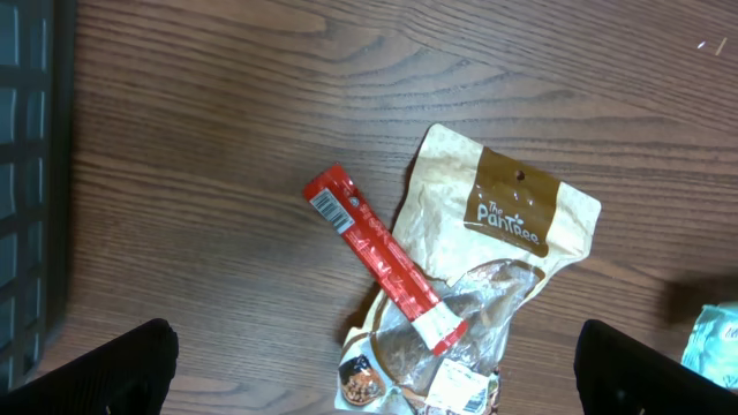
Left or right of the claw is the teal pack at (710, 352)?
Right, I think.

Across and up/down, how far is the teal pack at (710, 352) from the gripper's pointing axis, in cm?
Shift 28.2 cm right and 17.0 cm down.

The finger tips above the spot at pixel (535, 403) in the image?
Yes.

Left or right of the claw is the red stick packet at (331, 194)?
Left, I think.

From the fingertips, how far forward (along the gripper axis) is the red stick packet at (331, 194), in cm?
17.7 cm forward.

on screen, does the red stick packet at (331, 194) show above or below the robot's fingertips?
In the photo, the red stick packet at (331, 194) is above the robot's fingertips.

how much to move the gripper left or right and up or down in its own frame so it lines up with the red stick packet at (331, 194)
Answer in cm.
Move 2.8 cm left and 3.7 cm down.

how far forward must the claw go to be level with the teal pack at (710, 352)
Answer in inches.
About 6.1 in, forward only.

